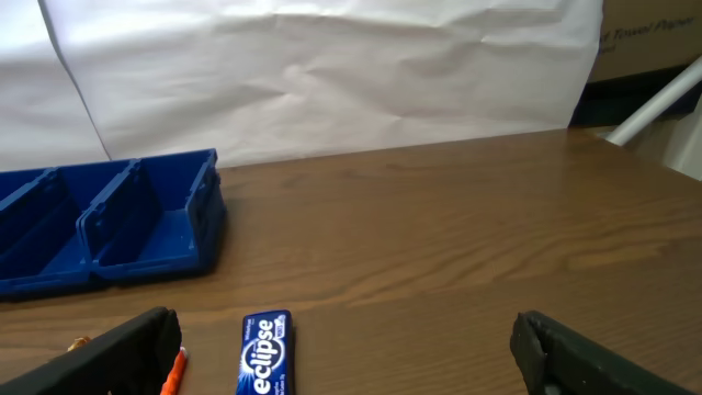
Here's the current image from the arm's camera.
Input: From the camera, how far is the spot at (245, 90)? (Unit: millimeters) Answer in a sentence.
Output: The depth is 544 mm.
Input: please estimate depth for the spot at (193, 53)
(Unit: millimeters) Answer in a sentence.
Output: It's 506 mm away.
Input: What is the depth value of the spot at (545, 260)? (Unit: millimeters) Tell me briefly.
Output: Roughly 361 mm.
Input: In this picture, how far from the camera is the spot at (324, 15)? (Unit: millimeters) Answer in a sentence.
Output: Its depth is about 507 mm.
